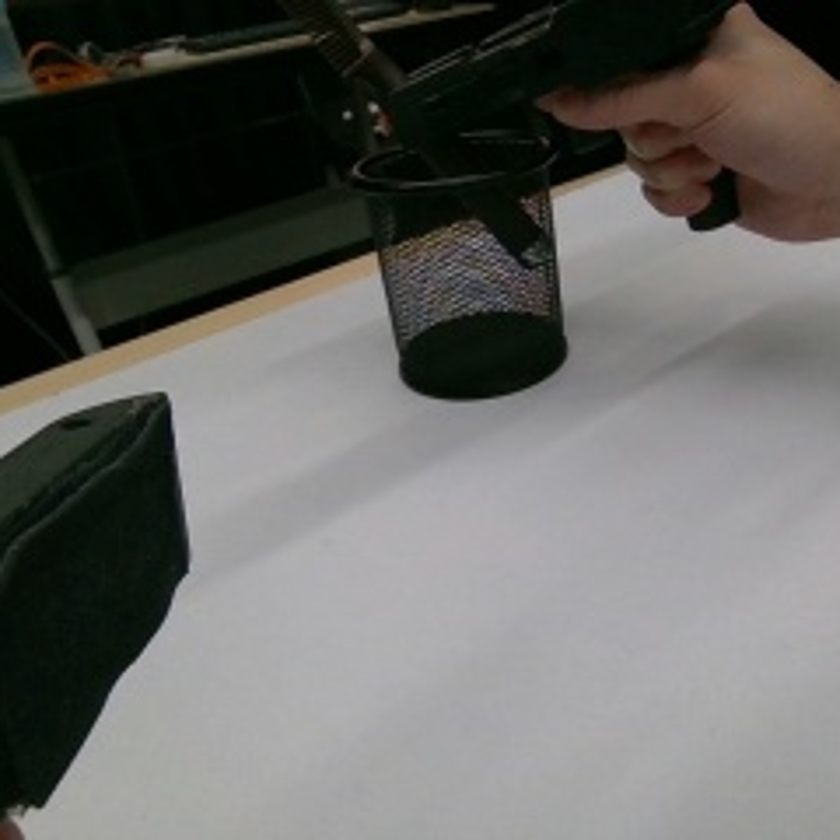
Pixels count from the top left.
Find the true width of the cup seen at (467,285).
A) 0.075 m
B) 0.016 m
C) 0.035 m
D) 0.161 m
A) 0.075 m

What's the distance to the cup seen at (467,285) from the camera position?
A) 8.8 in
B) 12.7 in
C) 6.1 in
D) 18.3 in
B) 12.7 in

